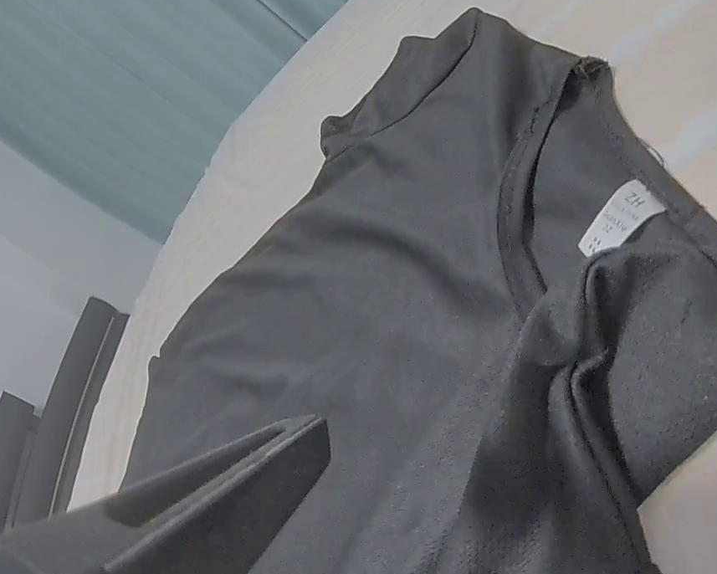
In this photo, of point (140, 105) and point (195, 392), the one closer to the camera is point (195, 392).
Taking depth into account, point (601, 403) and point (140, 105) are 2315 mm apart.
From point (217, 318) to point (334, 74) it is 405 mm.
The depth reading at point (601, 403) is 112 mm.
